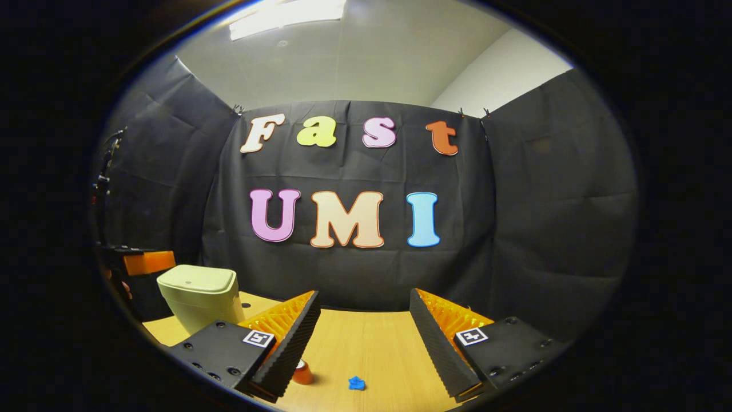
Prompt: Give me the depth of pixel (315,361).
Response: Roughly 38.7 cm

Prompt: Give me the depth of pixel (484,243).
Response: Roughly 84.9 cm

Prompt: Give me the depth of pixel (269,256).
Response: Roughly 86.0 cm

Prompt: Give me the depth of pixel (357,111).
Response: Roughly 100.7 cm

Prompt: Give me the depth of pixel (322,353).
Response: Roughly 43.0 cm

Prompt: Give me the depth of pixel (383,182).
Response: Roughly 90.4 cm

